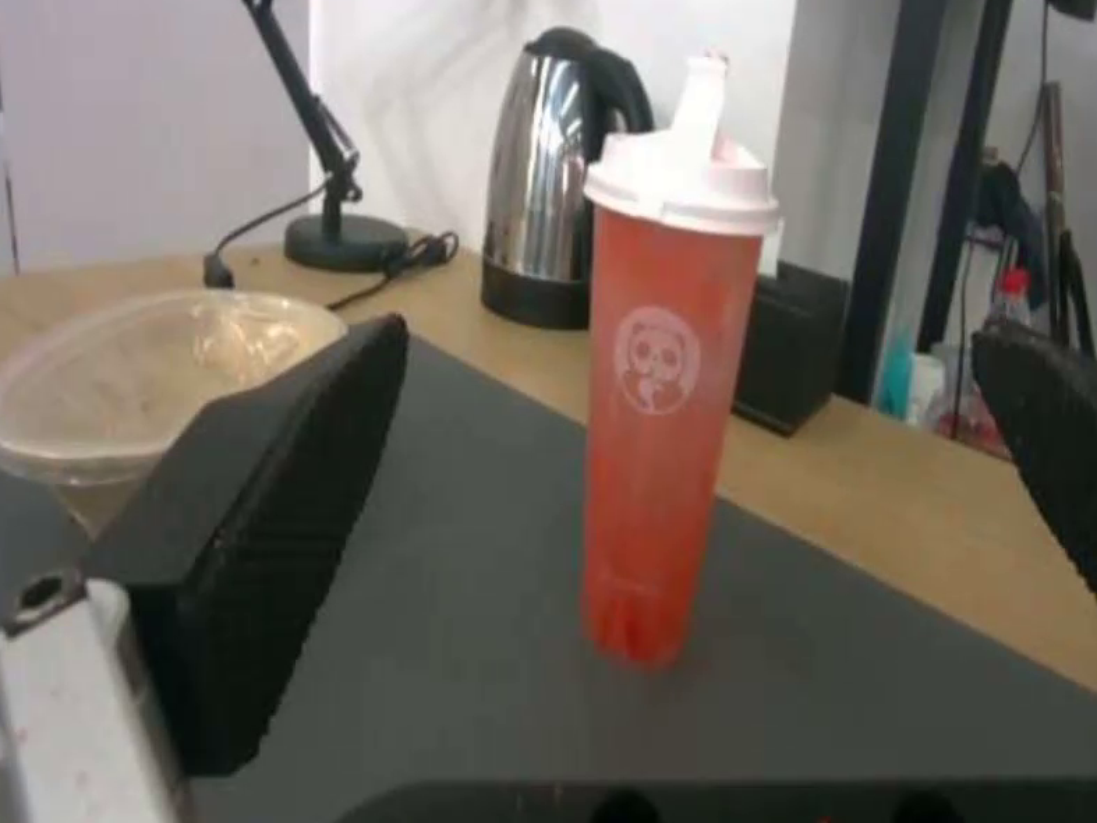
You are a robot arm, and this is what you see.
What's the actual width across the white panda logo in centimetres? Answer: 3.7 centimetres
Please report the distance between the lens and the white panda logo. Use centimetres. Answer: 29.2 centimetres
